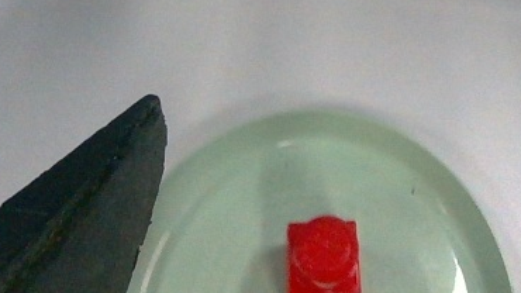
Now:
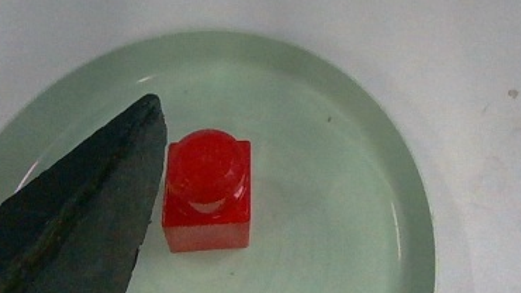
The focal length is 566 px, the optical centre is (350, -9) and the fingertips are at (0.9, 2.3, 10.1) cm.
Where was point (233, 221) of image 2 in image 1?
out of view
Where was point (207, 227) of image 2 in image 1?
out of view
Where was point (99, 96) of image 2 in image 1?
[211, 173]
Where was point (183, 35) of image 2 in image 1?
[281, 117]
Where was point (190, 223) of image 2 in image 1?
out of view
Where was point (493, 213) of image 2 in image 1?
out of view
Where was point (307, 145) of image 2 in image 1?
[396, 218]
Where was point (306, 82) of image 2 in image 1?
[392, 157]
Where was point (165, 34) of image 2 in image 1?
[264, 116]
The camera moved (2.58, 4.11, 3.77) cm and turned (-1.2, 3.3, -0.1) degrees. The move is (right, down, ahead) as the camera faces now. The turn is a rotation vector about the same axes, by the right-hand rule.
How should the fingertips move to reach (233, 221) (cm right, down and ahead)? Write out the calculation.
Same point in image 1: out of view, so can't triangulate
Depth ≈ 20.0 cm
Right of the camera = (x − centre x) × depth ÷ focal length = (233 − 350) × 20.0 ÷ 566 = -4.1 cm
Down from the camera = (y − centre y) × depth ÷ focal length = (221 − (-9)) × 20.0 ÷ 566 = 8.1 cm
Offset = (right, down, depth) − fingertips = (-4.1, 8.1, 20.0) − (0.9, 2.3, 10.1) = (-5.0, 5.8, 9.9) cm
Between the fingers? no
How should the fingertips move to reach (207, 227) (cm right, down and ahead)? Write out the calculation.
Same point in image 1: out of view, so can't triangulate
Depth ≈ 19.8 cm
Right of the camera = (x − centre x) × depth ÷ focal length = (207 − 350) × 19.8 ÷ 566 = -5.0 cm
Down from the camera = (y − centre y) × depth ÷ focal length = (227 − (-9)) × 19.8 ÷ 566 = 8.3 cm
Offset = (right, down, depth) − fingertips = (-5.0, 8.3, 19.8) − (0.9, 2.3, 10.1) = (-5.9, 6.0, 9.7) cm
Between the fingers? no
